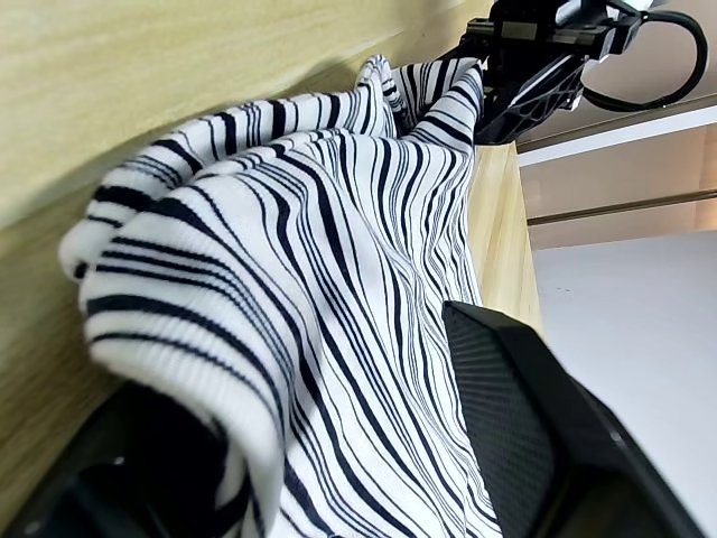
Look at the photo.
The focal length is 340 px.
Along the camera's depth axis, how much farther is the surface at column 492, row 30 than the surface at column 338, row 400? (in cm)
11 centimetres

For the surface at column 366, row 348 and the surface at column 411, row 189, which is farther from the camera?
the surface at column 411, row 189

Camera-to-surface at column 211, row 305 range? (in cm)
6 centimetres

